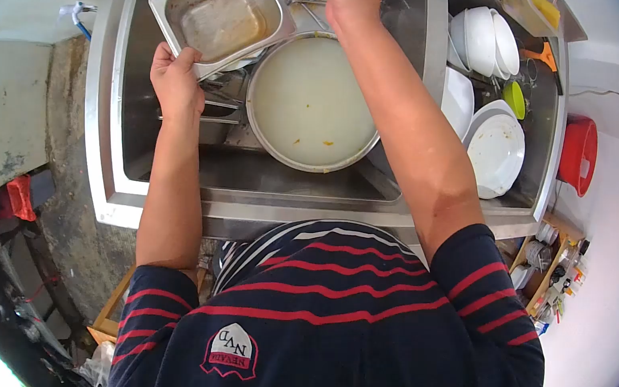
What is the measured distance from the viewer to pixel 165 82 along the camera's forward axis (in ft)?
0.820

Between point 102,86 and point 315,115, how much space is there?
1.298 ft

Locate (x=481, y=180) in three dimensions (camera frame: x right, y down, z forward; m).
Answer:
(0.456, -0.028, 0.535)

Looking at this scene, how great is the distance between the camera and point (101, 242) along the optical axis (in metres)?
1.353

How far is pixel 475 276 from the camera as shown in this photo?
198 mm

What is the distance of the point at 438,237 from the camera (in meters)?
0.256

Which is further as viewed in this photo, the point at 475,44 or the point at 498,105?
the point at 498,105

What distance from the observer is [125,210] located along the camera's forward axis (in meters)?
0.347

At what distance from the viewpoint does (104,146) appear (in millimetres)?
302

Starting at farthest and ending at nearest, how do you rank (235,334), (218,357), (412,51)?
(412,51), (235,334), (218,357)

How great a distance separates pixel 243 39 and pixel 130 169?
30.0cm

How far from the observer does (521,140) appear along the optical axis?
47.3cm

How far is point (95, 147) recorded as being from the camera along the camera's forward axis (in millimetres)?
293

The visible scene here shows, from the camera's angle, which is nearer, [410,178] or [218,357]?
[218,357]

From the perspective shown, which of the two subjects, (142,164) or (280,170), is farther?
(280,170)

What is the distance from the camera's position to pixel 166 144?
27.5 cm

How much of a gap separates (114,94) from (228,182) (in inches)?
15.25

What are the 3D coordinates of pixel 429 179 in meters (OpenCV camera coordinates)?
(0.134, -0.015, 0.252)

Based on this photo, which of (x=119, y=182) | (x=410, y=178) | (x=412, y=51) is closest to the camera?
(x=410, y=178)

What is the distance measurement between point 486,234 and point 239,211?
0.753 metres

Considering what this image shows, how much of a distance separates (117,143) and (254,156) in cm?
37.6

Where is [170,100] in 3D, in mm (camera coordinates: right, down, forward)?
(-173, -116, 258)

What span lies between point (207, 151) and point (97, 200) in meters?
0.344
